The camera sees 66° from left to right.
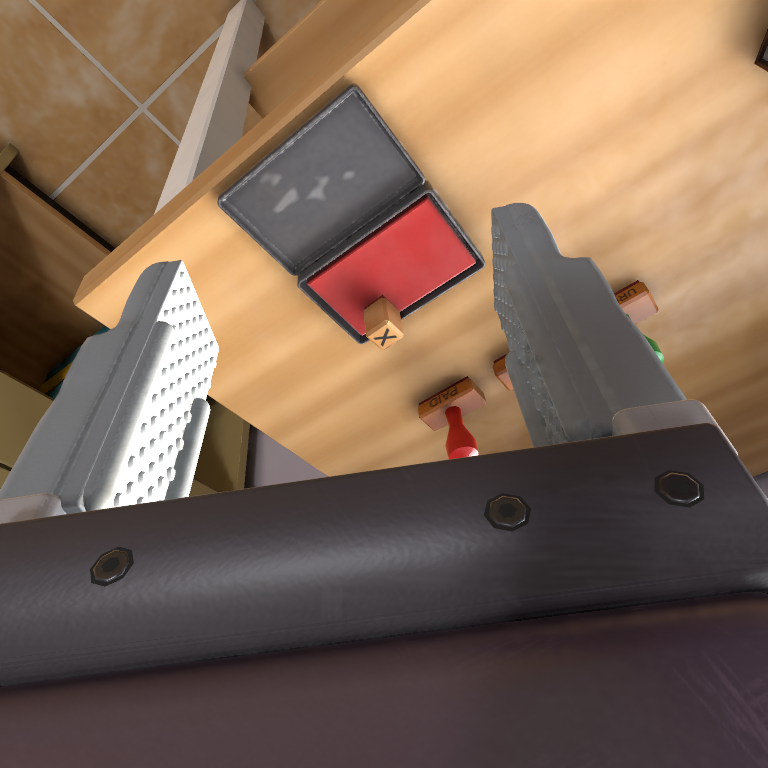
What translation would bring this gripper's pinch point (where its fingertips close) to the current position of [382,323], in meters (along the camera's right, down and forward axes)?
(0.009, -0.014, 0.241)

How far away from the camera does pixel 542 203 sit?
391 mm

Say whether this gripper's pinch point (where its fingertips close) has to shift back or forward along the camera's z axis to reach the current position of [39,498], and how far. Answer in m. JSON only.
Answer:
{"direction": "back", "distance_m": 0.065}

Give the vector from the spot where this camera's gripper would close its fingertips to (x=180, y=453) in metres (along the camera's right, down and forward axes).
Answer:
(-0.033, 0.041, -0.027)

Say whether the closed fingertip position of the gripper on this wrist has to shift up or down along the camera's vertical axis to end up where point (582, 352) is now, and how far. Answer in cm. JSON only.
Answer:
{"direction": "down", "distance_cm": 2.1}

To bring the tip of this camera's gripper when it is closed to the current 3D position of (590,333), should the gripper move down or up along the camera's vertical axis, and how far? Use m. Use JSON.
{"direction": "down", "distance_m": 0.018}

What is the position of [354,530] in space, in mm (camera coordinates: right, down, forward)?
(-3, 16, 63)

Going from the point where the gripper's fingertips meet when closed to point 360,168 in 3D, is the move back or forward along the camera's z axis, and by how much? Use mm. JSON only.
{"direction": "forward", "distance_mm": 208}

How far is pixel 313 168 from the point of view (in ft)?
1.170

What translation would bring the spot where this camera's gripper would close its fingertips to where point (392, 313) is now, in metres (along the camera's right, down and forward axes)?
(0.016, -0.022, 0.253)

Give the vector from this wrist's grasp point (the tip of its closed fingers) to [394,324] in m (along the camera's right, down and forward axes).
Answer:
(0.017, -0.014, 0.245)

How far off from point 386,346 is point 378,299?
0.035 meters

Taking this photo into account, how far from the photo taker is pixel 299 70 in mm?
752

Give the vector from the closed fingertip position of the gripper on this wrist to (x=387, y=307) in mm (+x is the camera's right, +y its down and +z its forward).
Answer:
(12, -26, 251)

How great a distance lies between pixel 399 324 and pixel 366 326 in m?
0.023

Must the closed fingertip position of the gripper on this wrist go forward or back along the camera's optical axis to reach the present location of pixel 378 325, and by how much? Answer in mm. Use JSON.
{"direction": "forward", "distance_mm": 242}

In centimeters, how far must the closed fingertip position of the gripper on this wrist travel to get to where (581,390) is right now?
7.9

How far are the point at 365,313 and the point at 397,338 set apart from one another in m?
0.031

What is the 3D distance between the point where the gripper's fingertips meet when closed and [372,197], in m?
0.240

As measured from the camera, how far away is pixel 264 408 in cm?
50.2
